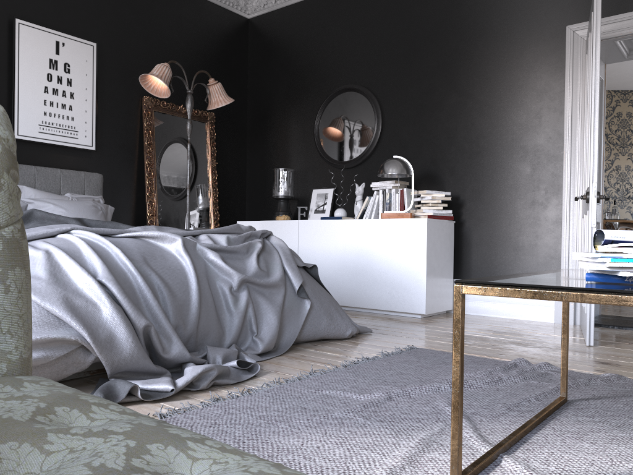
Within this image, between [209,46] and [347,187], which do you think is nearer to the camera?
[347,187]

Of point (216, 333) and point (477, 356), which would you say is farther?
point (477, 356)

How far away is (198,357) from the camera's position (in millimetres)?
2778

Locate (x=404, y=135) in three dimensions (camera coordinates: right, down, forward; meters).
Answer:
(0.91, -1.16, 5.65)

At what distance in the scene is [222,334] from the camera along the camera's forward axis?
3.02m

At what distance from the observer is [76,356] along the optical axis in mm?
2316

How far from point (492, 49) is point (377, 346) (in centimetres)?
317

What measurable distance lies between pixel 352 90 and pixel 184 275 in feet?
12.3

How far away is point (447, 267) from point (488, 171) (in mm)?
968

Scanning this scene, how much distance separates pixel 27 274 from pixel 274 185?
544 centimetres

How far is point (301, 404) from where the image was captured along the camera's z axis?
87.0 inches

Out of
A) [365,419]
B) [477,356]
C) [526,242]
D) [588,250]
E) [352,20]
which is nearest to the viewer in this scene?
[365,419]

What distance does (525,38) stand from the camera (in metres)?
4.89

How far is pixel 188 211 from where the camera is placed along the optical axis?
5546 mm

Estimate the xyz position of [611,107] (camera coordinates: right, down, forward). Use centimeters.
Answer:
(611, -293, 1137)

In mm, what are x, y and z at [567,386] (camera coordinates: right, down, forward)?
(1158, 635, 2526)

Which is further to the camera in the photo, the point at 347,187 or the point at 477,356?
the point at 347,187

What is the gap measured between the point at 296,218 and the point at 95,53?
2743 mm

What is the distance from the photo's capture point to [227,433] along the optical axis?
186 cm

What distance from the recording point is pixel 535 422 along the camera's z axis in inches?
77.5

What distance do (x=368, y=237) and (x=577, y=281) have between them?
12.1 feet

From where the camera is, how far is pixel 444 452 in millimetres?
1724

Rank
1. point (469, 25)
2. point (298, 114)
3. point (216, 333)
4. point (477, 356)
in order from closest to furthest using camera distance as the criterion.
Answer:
point (216, 333) → point (477, 356) → point (469, 25) → point (298, 114)
